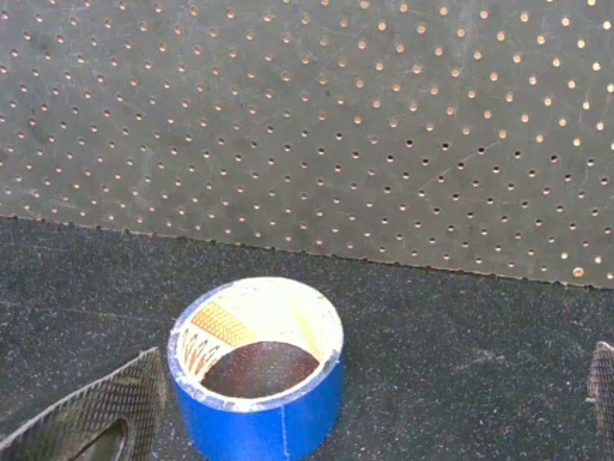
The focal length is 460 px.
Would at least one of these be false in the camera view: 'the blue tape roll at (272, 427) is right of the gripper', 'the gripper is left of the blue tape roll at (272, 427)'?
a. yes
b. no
a
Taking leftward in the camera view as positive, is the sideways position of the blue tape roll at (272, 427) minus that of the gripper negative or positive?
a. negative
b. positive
b
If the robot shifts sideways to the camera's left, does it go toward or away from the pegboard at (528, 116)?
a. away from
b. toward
a
